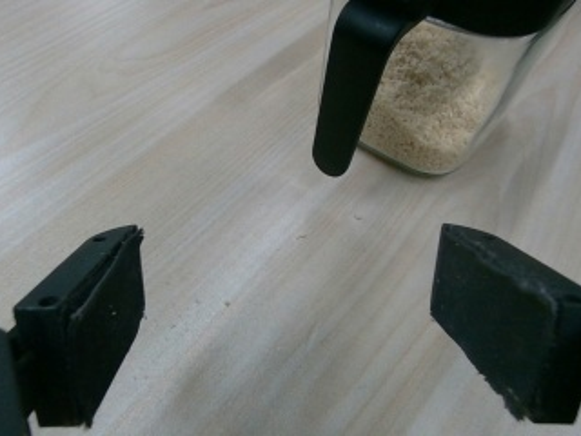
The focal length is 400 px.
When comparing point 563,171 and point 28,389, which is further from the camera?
point 563,171

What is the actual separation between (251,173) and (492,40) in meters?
0.10

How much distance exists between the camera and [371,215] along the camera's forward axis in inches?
6.41

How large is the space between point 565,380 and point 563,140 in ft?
0.53

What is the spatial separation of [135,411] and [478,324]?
99mm

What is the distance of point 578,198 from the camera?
0.17 m

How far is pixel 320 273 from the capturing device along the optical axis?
0.15 metres

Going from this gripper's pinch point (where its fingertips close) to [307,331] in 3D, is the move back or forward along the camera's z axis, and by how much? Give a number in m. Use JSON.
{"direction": "forward", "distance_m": 0.020}

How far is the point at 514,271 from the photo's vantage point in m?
0.07

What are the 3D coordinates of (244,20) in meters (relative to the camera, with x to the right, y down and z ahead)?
(-0.029, -0.122, 0.242)

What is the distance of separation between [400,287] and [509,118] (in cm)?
11.2

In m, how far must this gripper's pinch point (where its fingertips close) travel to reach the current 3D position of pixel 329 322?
0.04

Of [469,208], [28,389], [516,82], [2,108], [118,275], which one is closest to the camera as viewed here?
[28,389]

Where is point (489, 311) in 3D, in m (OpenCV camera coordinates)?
(0.038, 0.018, 0.080)

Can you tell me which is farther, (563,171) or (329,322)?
(563,171)

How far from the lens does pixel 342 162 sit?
5.54 inches

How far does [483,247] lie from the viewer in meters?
0.08

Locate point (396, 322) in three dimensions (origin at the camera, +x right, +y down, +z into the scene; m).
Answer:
(0.036, 0.036, 0.138)

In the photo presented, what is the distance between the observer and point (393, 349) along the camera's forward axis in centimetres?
13.2

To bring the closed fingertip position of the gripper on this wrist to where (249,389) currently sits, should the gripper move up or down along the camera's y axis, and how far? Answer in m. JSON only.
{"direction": "down", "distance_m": 0.046}

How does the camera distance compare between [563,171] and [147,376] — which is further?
[563,171]

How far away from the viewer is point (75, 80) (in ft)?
0.67

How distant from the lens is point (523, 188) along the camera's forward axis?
175mm

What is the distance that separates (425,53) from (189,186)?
0.10 m

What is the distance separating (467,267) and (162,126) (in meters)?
0.15

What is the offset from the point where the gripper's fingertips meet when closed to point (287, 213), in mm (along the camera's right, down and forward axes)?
(-1, -9, 47)

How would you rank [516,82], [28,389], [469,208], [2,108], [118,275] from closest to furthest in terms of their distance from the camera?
[28,389], [118,275], [516,82], [469,208], [2,108]
